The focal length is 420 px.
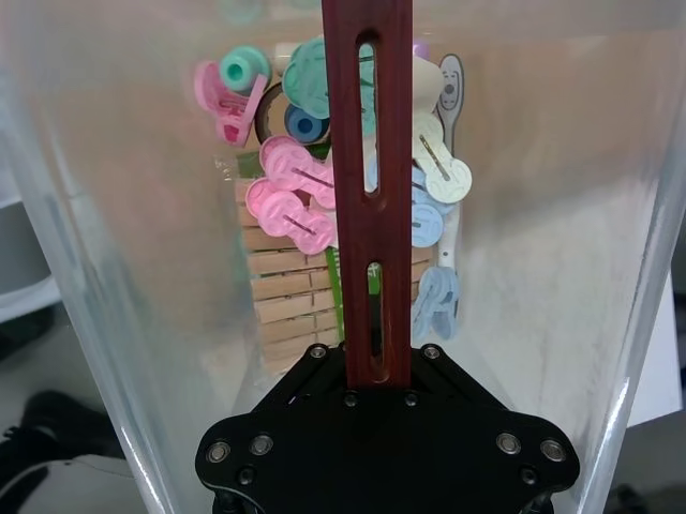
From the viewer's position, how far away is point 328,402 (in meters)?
0.122

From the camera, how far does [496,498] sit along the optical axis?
3.76 inches

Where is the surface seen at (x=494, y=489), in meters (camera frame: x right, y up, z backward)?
(0.036, -0.054, -0.097)

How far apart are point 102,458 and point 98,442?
5.7 cm

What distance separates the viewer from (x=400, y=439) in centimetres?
11.0

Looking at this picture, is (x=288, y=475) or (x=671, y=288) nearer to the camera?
(x=288, y=475)

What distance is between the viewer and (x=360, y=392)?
125mm

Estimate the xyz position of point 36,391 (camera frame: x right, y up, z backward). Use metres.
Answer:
(-0.771, -0.339, -1.056)

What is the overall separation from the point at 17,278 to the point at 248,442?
403 millimetres

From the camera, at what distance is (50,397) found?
42.17 inches

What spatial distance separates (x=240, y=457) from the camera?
107 millimetres

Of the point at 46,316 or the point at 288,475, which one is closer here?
the point at 288,475

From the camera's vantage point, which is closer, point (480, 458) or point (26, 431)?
point (480, 458)

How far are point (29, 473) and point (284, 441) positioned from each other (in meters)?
1.236

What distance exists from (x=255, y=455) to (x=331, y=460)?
2.0cm

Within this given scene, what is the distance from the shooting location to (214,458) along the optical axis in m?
0.107

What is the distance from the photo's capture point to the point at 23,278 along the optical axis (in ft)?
1.315

